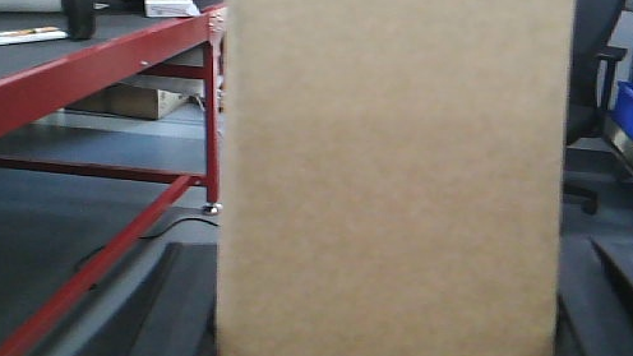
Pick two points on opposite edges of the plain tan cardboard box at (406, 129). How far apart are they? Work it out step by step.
Physical span ≈ 4.4 cm
Opposite edges: (229, 127), (563, 132)
Span in the image = √((563 − 229)² + (132 − 127)²) = 334 px
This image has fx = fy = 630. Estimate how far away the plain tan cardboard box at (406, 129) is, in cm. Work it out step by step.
Depth = focal length × physical span / span in the image = 630 × 4.4 / 334 = 8.3 cm
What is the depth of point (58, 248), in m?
2.091
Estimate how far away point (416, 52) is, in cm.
8.2
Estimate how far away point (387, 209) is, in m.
0.084
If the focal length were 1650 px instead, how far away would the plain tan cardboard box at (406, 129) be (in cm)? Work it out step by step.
Depth = focal length × physical span / span in the image = 1650 × 4.4 / 334 = 21.7 cm
